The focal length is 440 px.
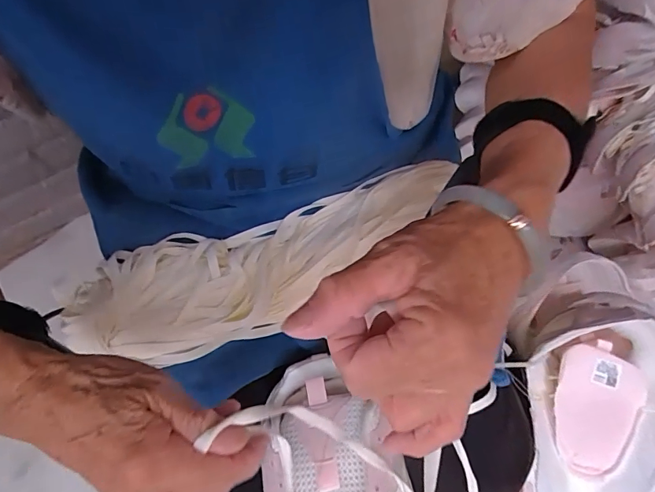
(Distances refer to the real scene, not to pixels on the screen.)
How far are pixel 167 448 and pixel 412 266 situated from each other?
0.154m

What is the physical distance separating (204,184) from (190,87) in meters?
0.086

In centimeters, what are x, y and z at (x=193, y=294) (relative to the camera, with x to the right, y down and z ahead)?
(-11.2, 4.0, 37.2)

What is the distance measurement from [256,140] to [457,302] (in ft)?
0.682

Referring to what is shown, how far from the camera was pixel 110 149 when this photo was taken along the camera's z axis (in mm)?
328

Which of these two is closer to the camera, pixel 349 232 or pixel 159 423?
pixel 159 423

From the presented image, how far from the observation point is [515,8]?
0.262m

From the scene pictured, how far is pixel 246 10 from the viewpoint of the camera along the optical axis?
25.0 centimetres

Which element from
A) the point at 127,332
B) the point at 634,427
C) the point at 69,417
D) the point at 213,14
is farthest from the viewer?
the point at 634,427

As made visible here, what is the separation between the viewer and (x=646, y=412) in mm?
426

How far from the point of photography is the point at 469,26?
280 mm

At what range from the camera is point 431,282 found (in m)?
0.175

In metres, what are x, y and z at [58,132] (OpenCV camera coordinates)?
(-0.403, -0.171, 0.672)

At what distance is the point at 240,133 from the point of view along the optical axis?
1.029 feet

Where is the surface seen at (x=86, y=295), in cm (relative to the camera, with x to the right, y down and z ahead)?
(-21.5, 4.4, 39.9)

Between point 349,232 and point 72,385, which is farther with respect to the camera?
point 349,232

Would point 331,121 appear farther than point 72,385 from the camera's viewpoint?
Yes

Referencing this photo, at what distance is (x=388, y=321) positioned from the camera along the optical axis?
200 millimetres

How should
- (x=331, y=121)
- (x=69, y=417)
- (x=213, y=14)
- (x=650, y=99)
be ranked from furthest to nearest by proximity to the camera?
1. (x=650, y=99)
2. (x=331, y=121)
3. (x=213, y=14)
4. (x=69, y=417)

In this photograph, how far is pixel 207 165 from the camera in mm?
328

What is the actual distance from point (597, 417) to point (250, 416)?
370 millimetres

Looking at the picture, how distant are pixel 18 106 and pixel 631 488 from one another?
23.94 inches

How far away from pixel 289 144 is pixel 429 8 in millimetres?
130
